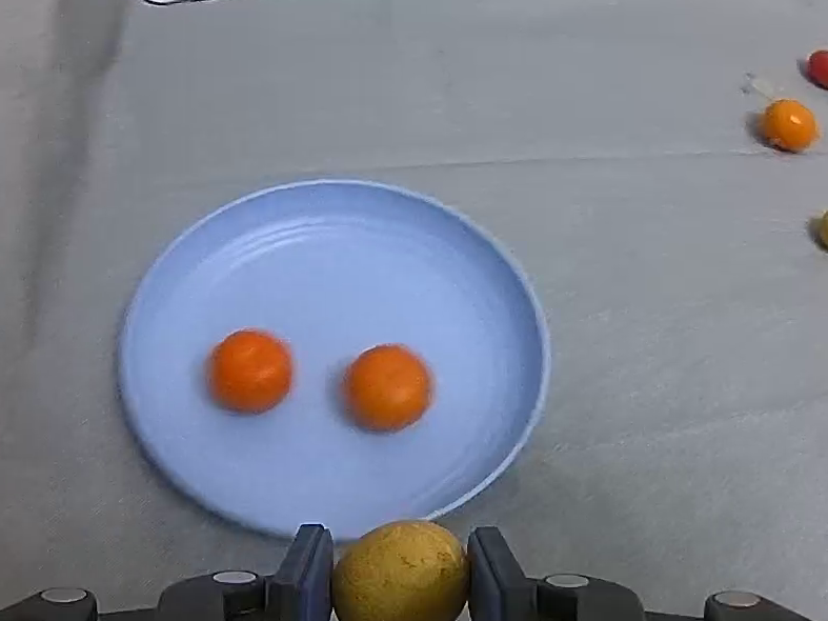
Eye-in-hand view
With the yellow-brown round fruit @ (400, 585) as the reference, is the blue plate @ (490, 295) down or up on screen?

Up

Suppose the fingers open to 50cm. Is the blue plate @ (490, 295) too wide to slip between them? Answer yes or no.

No

If the robot picked up the blue plate @ (490, 295) and set it down at the yellow-brown round fruit @ (400, 585), would the object move farther from the camera or closer to the camera?

Closer

On screen, is the blue plate @ (490, 295) positioned down or up compared with the grey bed cover @ (426, 72)?

Down

The grey bed cover @ (426, 72) doesn't move, so does the yellow-brown round fruit @ (400, 585) have to travel farther from the camera or closer to the camera to get to it?

Farther

